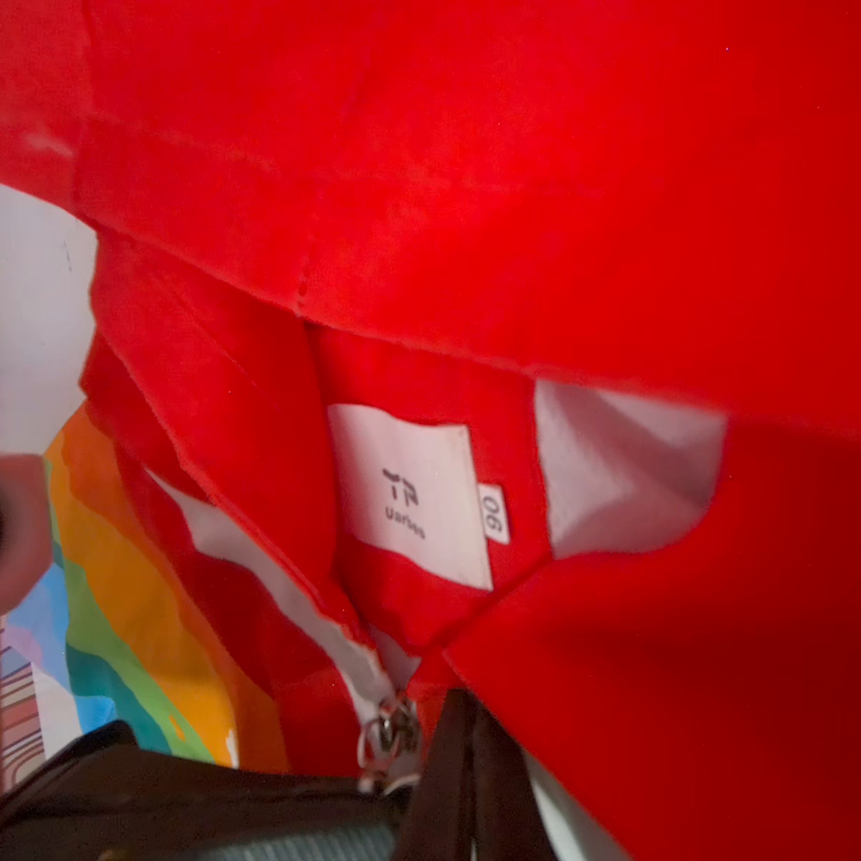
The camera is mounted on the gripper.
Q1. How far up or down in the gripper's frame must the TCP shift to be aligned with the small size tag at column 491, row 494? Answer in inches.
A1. up 1.5

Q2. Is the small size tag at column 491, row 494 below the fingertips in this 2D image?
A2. no

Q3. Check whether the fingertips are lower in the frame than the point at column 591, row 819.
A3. no

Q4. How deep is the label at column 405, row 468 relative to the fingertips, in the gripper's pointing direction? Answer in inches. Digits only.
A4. 1.0

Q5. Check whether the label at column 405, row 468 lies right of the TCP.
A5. no

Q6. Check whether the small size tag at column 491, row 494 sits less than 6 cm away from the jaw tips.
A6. yes

